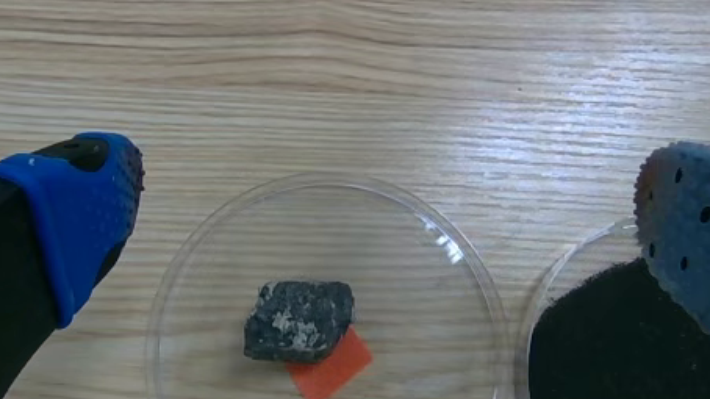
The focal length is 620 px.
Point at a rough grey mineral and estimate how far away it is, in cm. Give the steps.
Pixel: (299, 323)
Edge pixels: (246, 322), (351, 322)
Span in pixels = 351 - 246 = 105 px
Real span ≈ 2.7 cm
Distance = focal length × real span / span in pixels = 620 × 2.7 / 105 = 15.9 cm
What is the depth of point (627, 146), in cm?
18.1
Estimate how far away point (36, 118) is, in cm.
18.9
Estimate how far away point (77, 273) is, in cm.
9.5
